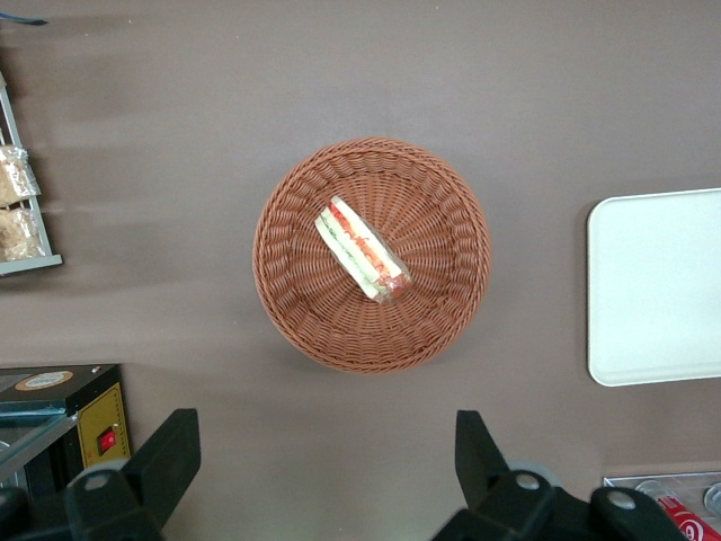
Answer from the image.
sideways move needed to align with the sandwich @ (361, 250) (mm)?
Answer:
Right by 11 millimetres.
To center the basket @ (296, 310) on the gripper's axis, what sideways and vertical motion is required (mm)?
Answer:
Left by 74 millimetres; down by 61 millimetres.
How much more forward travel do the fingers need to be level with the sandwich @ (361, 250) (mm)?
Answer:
About 334 millimetres.
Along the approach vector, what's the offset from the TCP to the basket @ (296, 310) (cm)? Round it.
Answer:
About 41 centimetres.
